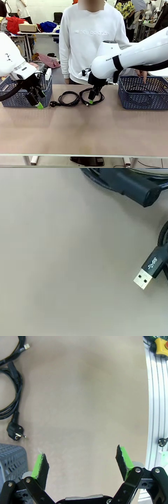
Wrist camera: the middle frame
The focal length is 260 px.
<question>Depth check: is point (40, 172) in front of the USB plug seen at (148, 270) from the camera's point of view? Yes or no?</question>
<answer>no</answer>
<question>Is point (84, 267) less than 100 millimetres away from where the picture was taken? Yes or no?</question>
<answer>no</answer>
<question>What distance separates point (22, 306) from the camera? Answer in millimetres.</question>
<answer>239</answer>
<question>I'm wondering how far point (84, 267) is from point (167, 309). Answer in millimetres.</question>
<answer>81</answer>
